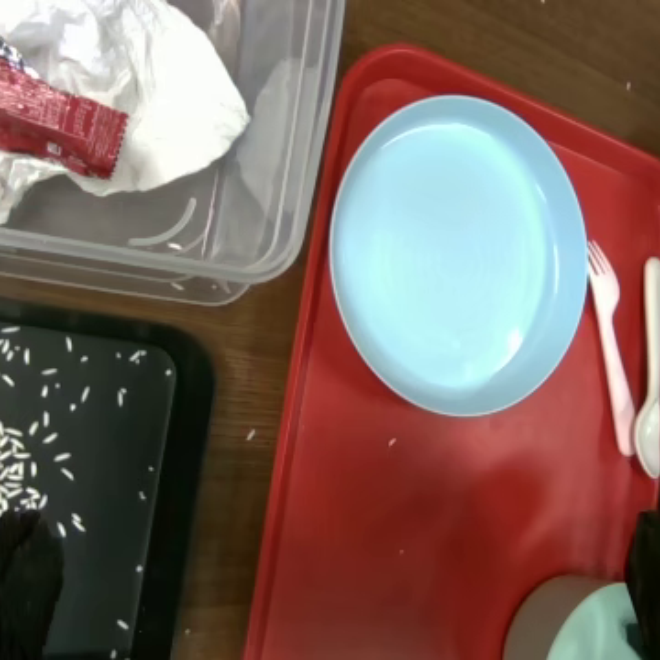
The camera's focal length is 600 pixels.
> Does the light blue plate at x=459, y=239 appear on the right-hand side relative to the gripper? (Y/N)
Y.
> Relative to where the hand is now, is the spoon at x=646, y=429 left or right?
right
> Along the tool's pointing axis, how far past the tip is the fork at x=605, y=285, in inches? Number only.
12.3
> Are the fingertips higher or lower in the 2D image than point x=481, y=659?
Higher.
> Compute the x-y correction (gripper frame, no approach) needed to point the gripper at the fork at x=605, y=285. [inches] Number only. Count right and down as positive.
(7.1, 3.1)
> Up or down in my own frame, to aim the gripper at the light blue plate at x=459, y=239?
down
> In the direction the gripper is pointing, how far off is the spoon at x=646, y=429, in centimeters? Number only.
27.7
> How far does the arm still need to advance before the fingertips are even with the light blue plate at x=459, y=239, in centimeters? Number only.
28.2
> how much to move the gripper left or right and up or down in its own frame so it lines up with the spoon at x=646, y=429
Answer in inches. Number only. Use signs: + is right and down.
(8.5, 6.9)
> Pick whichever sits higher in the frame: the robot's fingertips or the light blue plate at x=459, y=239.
The light blue plate at x=459, y=239.
